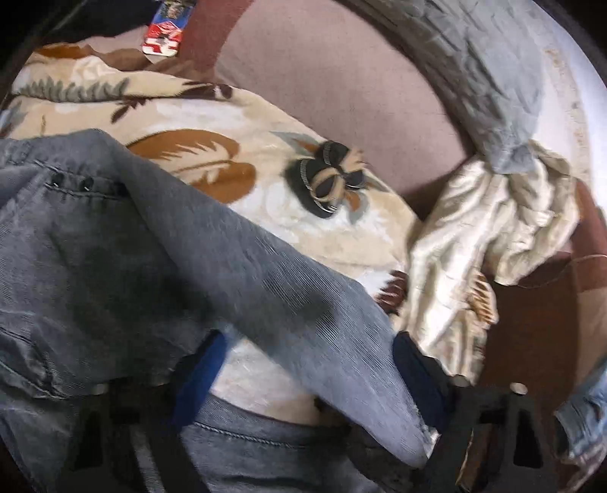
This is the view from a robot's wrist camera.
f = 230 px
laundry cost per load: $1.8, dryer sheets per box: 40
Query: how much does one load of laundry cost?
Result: one load of laundry costs $1.8.
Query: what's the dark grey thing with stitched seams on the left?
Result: a pair of jeans
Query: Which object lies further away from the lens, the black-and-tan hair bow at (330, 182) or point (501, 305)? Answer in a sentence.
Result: Point (501, 305) is the farther one.
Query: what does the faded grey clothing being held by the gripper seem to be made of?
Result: denim
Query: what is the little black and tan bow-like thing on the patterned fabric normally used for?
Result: it looks like a hair accessory, so it'd be used for tying or decorating hair.
